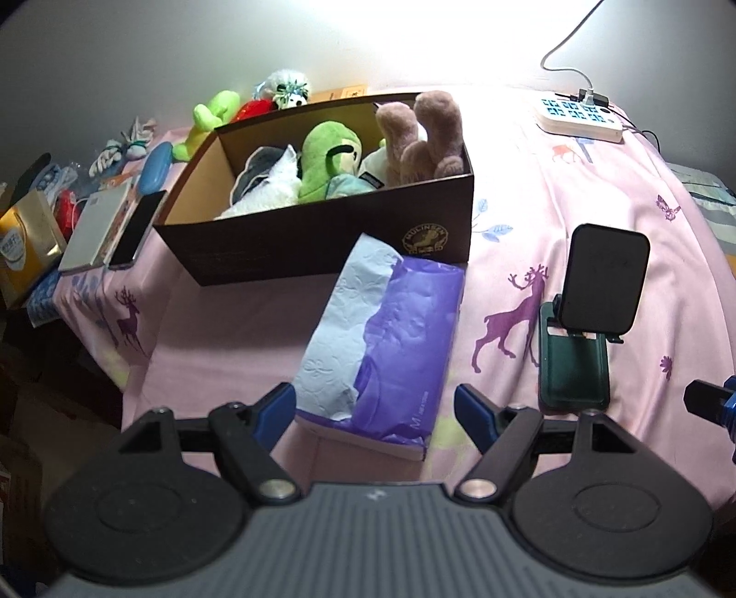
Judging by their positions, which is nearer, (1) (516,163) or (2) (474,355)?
(2) (474,355)

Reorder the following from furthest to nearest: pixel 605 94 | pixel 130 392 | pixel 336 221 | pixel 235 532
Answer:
pixel 605 94 → pixel 130 392 → pixel 336 221 → pixel 235 532

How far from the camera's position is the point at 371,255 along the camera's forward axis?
0.882 feet

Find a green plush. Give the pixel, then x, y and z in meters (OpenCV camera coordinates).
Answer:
[327,161], at (-0.061, -0.168, 0.371)

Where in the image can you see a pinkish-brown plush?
(423, 138)

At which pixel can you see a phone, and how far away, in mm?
(97,230), 514 mm

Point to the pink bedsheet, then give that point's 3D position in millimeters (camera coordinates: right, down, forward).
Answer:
[529, 193], at (194, -145, 397)

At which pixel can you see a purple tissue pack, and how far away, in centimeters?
[396, 350], 23.4 centimeters

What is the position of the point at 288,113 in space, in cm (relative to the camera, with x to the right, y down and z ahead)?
(-12.2, -25.7, 39.4)

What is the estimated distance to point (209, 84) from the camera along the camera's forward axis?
1.960 feet

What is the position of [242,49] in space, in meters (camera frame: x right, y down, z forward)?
(-0.292, -0.547, 0.534)

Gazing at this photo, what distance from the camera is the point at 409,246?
12.66 inches

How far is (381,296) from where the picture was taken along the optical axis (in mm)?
254

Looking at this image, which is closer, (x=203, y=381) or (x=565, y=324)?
(x=565, y=324)

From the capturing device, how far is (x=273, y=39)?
523 mm

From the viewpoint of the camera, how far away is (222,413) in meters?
0.090

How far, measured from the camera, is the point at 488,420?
105 mm

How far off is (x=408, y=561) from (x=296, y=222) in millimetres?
277

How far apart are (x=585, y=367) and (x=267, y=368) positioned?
0.972 ft

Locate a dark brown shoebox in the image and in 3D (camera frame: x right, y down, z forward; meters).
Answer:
[322, 244], at (-0.053, -0.057, 0.313)

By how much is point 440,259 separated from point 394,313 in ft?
0.394

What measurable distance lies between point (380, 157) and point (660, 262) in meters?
0.364

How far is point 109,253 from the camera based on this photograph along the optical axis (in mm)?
484
